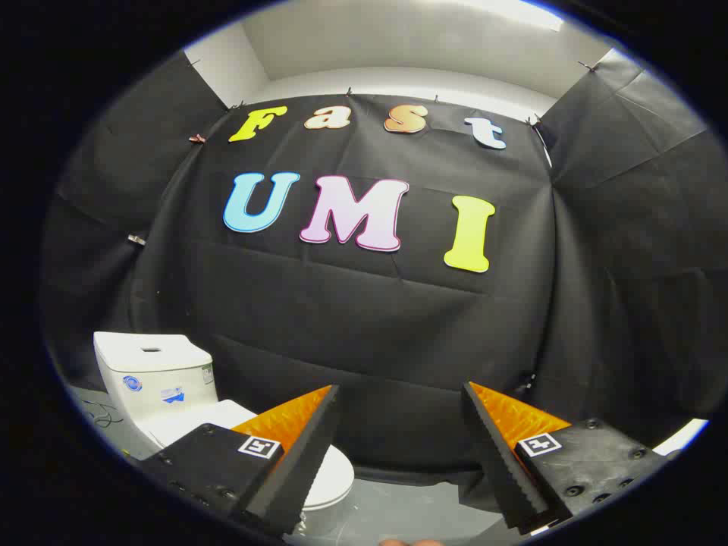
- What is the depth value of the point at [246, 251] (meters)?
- about 0.872 meters
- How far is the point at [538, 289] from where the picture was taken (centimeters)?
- about 75.2 centimeters
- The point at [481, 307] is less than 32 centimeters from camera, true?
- no
